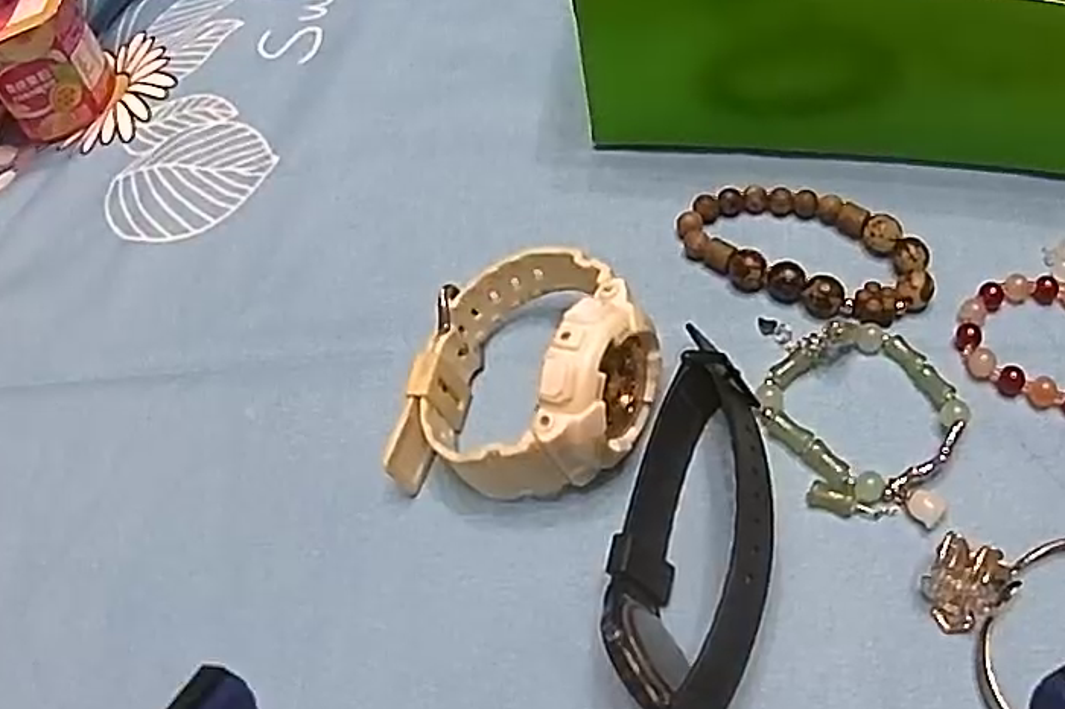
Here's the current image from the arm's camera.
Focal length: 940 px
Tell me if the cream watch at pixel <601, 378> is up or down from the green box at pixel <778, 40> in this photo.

down

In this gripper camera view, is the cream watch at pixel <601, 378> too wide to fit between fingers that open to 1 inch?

yep

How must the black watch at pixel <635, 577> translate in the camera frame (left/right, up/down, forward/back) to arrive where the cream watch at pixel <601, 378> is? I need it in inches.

0 inches left / 2 inches up / 0 inches forward

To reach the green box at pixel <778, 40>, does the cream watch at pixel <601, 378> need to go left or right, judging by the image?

right

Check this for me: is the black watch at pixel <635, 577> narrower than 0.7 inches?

nope

